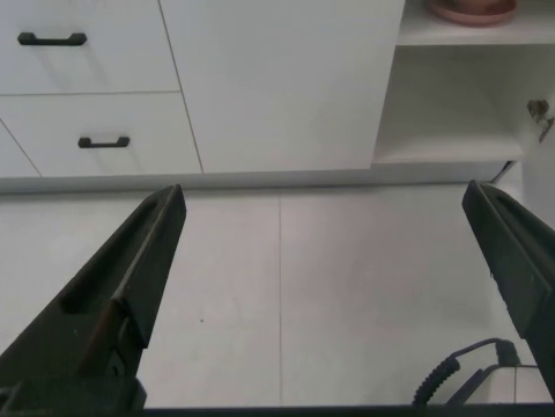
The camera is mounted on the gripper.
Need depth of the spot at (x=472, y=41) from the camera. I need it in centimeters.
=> 61.5 cm
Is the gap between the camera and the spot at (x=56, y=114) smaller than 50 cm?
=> no
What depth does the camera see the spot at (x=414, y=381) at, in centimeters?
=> 65.1 cm
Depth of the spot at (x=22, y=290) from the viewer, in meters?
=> 0.779 m
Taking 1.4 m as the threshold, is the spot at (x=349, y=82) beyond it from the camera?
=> no
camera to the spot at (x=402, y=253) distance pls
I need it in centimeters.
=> 82.3 cm
